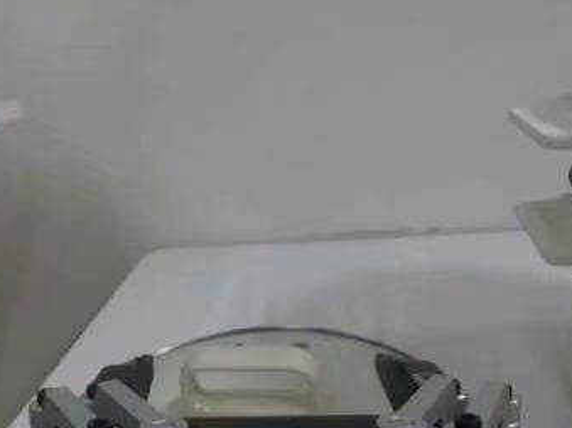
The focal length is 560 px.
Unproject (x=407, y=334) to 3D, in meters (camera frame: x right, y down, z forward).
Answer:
(0.100, 0.101, 0.470)

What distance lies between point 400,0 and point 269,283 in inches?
12.97

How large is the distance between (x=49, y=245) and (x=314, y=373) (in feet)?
1.762

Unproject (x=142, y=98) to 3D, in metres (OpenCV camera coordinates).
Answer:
(-0.173, -0.139, 0.659)

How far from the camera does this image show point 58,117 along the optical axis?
0.674 m

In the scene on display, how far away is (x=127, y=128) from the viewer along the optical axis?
67.2cm

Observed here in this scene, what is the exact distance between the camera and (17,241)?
732mm

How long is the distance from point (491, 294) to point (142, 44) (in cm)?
46.2

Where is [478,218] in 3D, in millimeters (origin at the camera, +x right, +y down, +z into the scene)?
(225, 6, 674)

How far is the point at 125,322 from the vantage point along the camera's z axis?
0.523 m

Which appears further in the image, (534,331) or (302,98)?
(302,98)

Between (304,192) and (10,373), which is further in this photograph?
(10,373)

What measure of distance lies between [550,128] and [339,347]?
24.1 centimetres

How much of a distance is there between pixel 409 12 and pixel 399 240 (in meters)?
0.252

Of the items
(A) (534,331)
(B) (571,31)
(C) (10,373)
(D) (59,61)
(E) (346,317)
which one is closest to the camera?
(A) (534,331)

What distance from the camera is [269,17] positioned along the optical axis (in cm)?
62.0

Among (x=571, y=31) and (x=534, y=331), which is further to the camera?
(x=571, y=31)

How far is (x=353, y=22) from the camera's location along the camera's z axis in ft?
2.018

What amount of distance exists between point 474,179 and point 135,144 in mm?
405

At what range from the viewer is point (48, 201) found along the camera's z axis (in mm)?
711

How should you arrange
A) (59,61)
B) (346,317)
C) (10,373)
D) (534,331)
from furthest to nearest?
(10,373)
(59,61)
(346,317)
(534,331)

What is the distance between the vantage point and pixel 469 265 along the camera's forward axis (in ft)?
1.928

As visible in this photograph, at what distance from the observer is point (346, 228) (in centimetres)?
68.9
